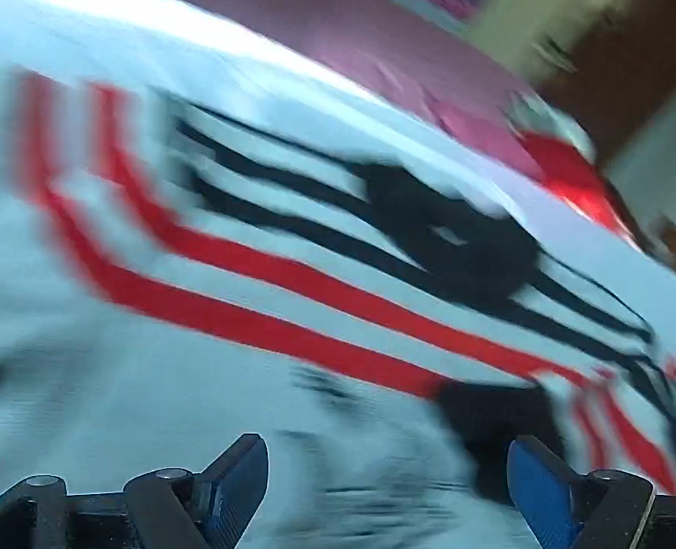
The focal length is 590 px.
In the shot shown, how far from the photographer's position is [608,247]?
1.486ft

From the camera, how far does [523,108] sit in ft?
5.063

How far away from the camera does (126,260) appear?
0.212 meters

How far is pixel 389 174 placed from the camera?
1.124ft

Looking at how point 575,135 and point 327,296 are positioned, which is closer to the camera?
point 327,296

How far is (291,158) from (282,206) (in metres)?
0.042

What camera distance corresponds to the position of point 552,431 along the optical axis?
25.8 cm

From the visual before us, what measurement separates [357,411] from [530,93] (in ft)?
5.628

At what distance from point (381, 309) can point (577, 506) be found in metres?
0.176

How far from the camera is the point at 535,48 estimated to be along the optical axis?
3123mm

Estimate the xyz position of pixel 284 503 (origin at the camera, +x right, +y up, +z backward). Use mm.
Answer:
(-18, -71, -175)

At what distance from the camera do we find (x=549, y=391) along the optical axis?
280mm

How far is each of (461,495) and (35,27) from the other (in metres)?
0.317

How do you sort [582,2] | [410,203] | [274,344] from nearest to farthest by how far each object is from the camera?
[274,344]
[410,203]
[582,2]

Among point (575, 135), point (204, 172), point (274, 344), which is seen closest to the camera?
point (274, 344)

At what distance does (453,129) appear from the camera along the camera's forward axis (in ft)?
3.804

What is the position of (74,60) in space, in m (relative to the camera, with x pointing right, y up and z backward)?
(-0.140, 0.112, -0.275)

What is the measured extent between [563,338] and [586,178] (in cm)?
121.9

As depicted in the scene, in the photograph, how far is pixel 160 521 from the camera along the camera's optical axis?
79mm

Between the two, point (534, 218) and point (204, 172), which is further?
point (534, 218)

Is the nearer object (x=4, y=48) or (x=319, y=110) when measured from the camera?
(x=4, y=48)

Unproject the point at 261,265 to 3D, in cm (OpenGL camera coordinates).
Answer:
(-3.2, 0.4, -24.4)

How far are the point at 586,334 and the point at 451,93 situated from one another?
1113 mm
